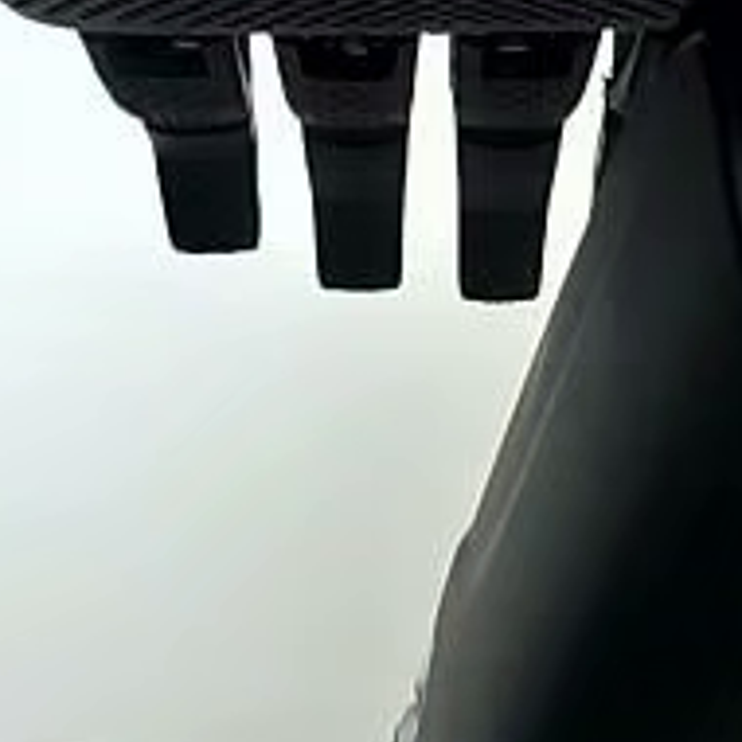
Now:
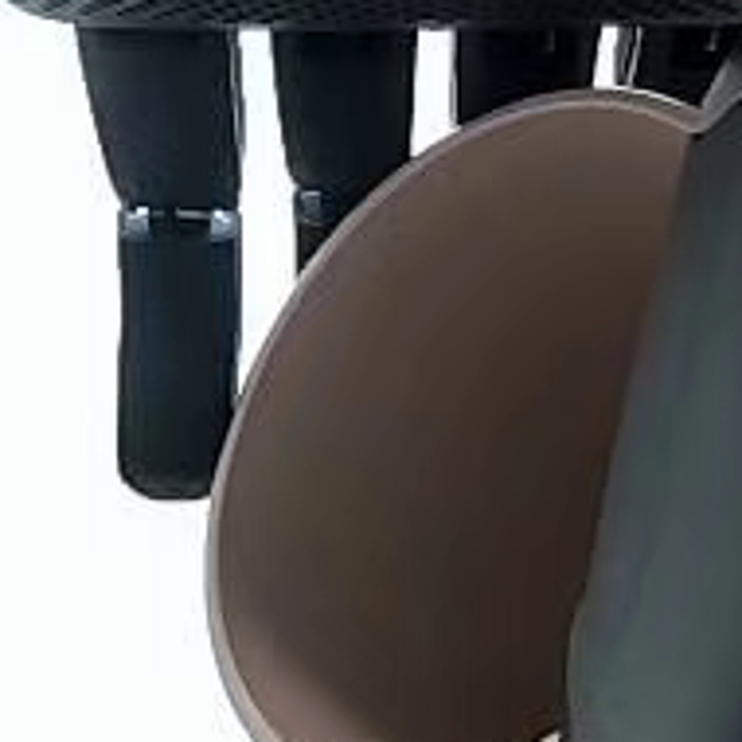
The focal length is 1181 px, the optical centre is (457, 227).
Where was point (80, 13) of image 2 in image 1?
on the gripper
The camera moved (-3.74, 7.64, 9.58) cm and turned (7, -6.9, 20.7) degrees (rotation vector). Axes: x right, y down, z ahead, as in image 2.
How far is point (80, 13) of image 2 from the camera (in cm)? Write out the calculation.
In image 1: it moves with the camera, so can't triangulate
Depth ≈ 9.4 cm
